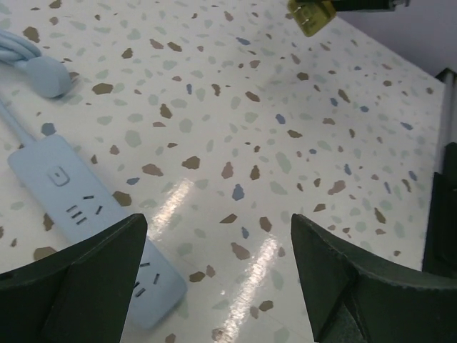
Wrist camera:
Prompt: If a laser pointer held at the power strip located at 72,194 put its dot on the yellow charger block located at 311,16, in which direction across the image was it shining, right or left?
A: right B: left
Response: A

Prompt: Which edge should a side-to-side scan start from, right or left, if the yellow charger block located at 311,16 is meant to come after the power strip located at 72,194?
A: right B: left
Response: B

